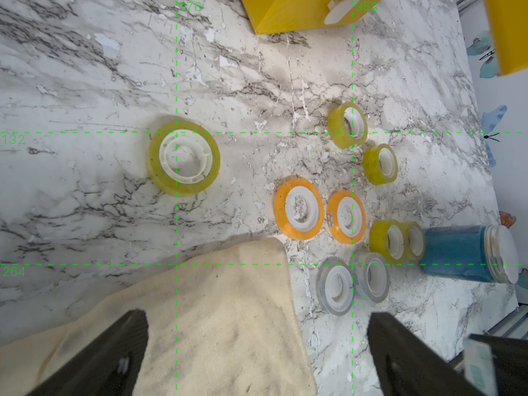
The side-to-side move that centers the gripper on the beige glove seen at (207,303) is 34 mm to the left.
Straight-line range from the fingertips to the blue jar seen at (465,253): 308 mm.
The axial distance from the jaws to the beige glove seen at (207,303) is 50 mm.
